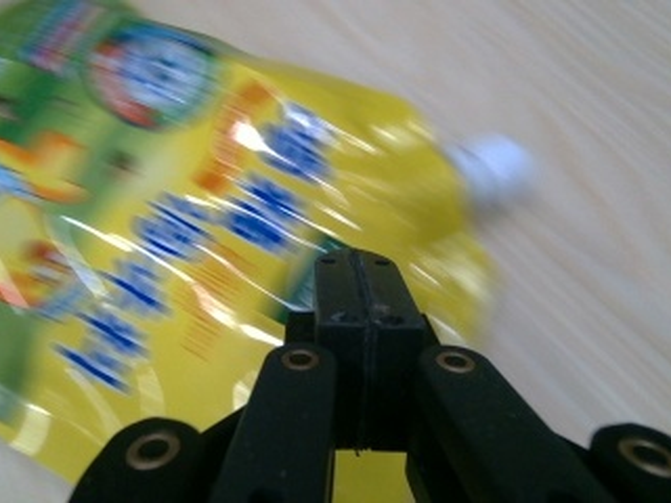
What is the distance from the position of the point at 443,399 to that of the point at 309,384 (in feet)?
0.062

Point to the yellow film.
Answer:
(124,210)

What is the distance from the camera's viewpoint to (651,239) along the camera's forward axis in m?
0.155

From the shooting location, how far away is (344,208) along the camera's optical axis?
0.123 meters

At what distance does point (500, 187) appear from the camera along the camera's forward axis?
0.526 ft

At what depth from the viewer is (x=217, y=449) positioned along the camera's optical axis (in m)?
0.061

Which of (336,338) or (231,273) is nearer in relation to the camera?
(336,338)

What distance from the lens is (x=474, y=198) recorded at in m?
0.158

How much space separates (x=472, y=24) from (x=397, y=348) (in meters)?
0.160

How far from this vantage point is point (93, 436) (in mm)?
117

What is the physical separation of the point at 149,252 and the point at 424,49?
130mm

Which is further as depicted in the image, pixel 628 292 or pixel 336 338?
pixel 628 292

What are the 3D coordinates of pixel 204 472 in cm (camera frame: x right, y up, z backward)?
(-1.7, -2.8, -5.6)

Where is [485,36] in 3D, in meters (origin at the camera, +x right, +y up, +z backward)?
(0.059, 0.085, -0.183)

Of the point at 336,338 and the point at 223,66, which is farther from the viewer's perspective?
the point at 223,66

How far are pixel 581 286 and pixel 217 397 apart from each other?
0.117 m

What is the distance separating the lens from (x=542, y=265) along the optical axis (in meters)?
0.151

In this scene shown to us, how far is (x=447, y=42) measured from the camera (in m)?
0.182
